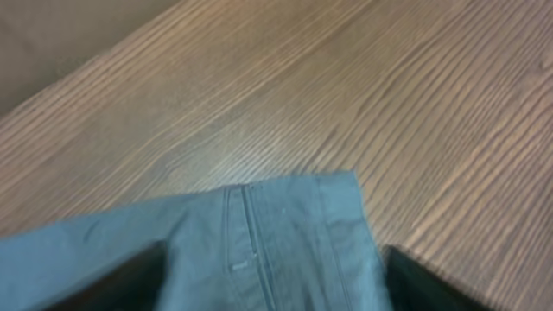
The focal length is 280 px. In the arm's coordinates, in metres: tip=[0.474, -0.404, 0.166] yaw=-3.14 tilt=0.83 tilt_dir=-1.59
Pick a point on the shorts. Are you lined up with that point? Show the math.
Shorts: pixel (276, 233)
Going straight down, the gripper lands at: (269, 261)
Error right in the image ≈ 0.007 m
Error up in the image ≈ 0.024 m
Image right, in the arm's axes = (cos(yaw), sin(yaw)) = (cos(-3.14), sin(-3.14)) = (-1.000, -0.002)
Image up, in the arm's axes = (-sin(yaw), cos(yaw)) = (0.002, -1.000)
Move = error right × image right + error up × image up = 0.007 × (-1.000, -0.002) + 0.024 × (0.002, -1.000) = (-0.007, -0.024) m
Goal = tip + move = (0.474, -0.404) + (-0.007, -0.024) = (0.467, -0.428) m
Length of the move = √((-0.007)² + (-0.024)²) = 0.025 m
Lined up (within 0.02 m)? 0.025 ≥ 0.02, so no
